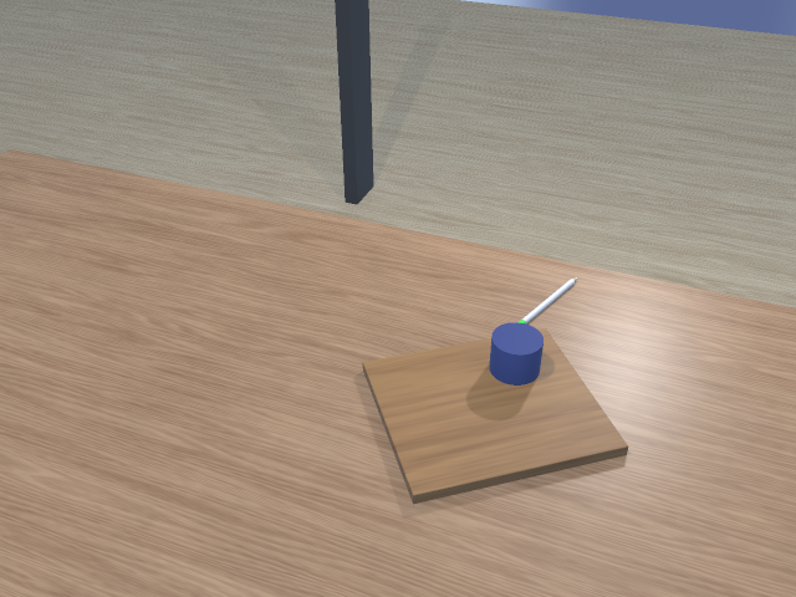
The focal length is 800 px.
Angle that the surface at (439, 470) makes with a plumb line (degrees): 90
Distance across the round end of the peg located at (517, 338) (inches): 2.0
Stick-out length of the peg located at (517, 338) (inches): 1.6
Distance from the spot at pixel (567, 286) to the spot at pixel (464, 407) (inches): 9.8
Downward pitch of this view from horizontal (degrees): 36
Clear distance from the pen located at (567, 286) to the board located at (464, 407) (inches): 0.6
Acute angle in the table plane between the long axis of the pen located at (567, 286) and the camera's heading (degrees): 41
